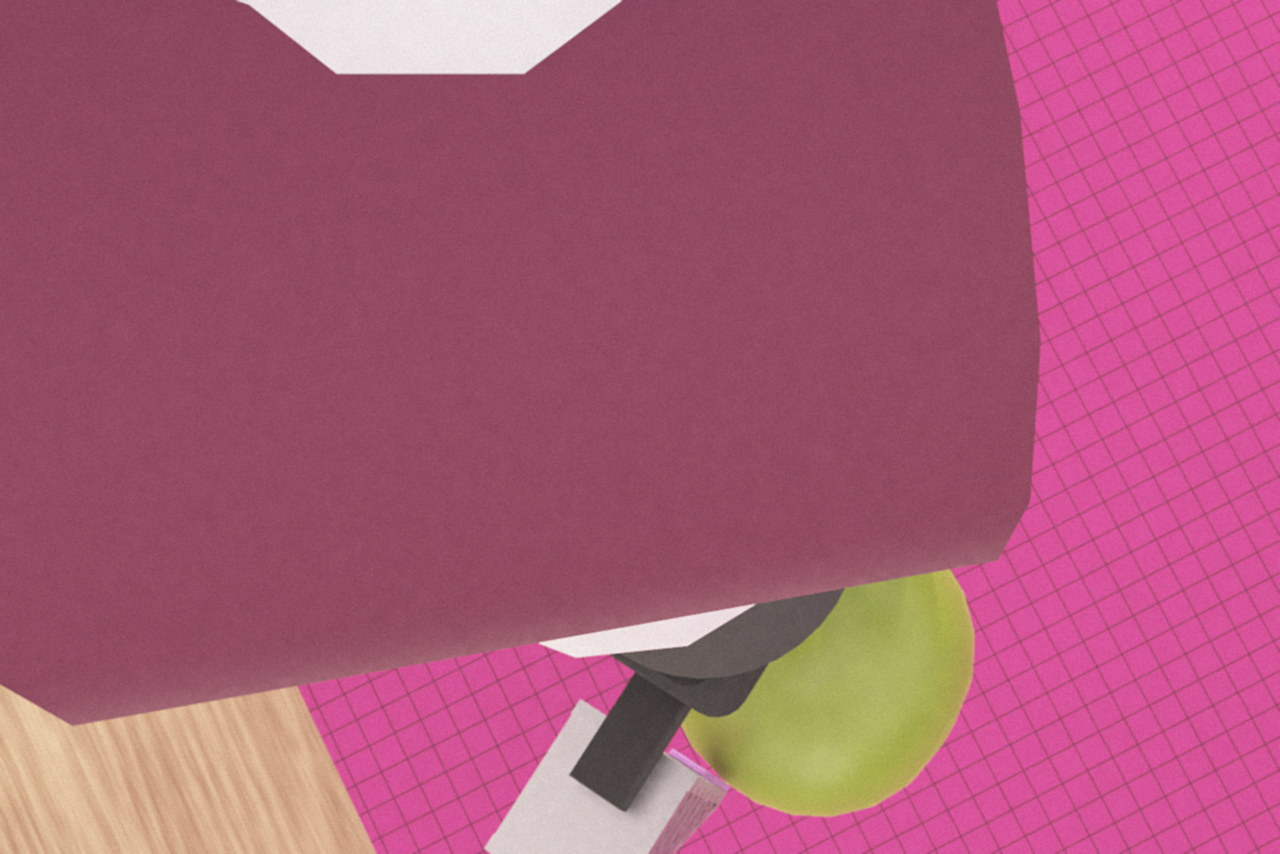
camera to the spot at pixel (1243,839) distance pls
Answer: Somewhere near 67.5 cm.
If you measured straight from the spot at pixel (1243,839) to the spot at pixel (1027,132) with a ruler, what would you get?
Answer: 28.3 cm or so.
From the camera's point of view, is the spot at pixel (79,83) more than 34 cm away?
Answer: no
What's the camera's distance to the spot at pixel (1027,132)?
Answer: I'd estimate 70.7 cm.
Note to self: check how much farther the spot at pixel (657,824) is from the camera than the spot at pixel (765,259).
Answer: Approximately 19.2 cm.
